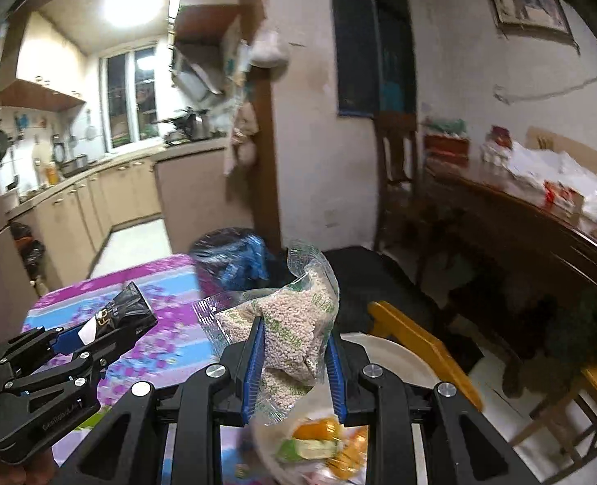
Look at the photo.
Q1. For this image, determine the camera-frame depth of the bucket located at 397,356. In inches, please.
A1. The bucket located at 397,356 sits about 12.8 in away.

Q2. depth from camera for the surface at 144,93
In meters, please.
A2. 2.312 m from the camera.

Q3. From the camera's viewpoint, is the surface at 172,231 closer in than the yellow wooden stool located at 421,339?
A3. No.

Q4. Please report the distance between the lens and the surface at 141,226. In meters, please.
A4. 2.389 m, roughly.

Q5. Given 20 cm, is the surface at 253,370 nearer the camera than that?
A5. Yes.

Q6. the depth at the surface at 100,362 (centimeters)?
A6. Around 11.2 cm.

